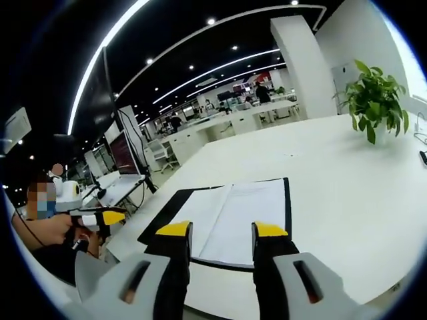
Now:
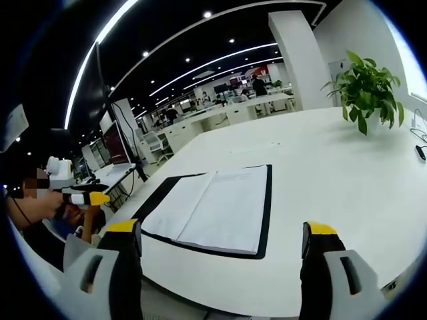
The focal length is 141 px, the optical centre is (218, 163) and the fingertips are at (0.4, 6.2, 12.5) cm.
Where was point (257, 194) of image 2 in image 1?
[276, 208]
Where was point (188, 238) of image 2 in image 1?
[211, 255]
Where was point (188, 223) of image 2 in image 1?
[209, 238]
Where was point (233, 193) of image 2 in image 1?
[254, 208]
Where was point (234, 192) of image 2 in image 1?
[254, 206]
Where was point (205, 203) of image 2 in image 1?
[226, 218]
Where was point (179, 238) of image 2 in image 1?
[201, 255]
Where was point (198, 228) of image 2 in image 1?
[222, 245]
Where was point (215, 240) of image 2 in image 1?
[242, 257]
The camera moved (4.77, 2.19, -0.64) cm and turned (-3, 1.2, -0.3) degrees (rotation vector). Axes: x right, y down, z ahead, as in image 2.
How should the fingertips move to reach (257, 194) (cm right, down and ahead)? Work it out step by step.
In image 1: (276, 208)
Lens distortion: too large to triangulate
Depth by eye ≈ 34.4 cm
Right of the camera ≈ 9.7 cm
Down from the camera ≈ 7.9 cm
Offset = (right, down, depth) − fingertips = (9.7, 7.9, 34.4) − (0.4, 6.2, 12.5) = (9.3, 1.7, 21.9) cm
Is that point where the fingertips would close? no
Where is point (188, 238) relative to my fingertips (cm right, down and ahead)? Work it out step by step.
In image 1: (211, 255)
Lens distortion: too large to triangulate
Depth by eye ≈ 28.6 cm
Right of the camera ≈ -7.0 cm
Down from the camera ≈ 17.3 cm
Offset = (right, down, depth) − fingertips = (-7.0, 17.3, 28.6) − (0.4, 6.2, 12.5) = (-7.4, 11.1, 16.1) cm
Is that point where the fingertips would close? no
